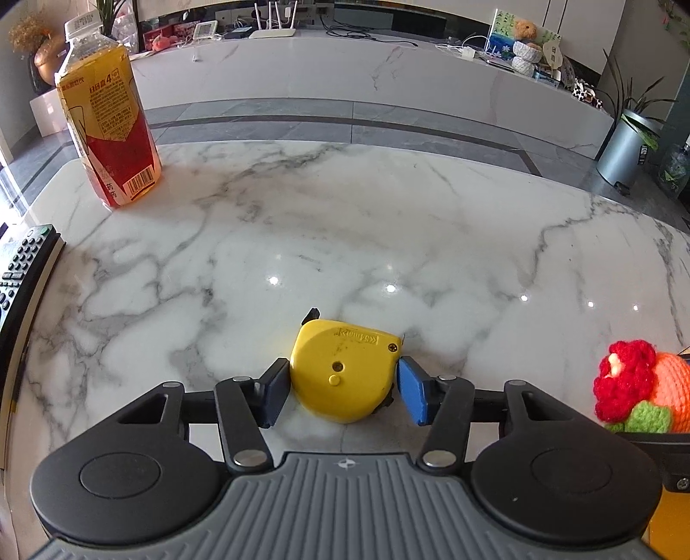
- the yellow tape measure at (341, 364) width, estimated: 0.047 meters.
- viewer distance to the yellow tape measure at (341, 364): 0.144 meters.
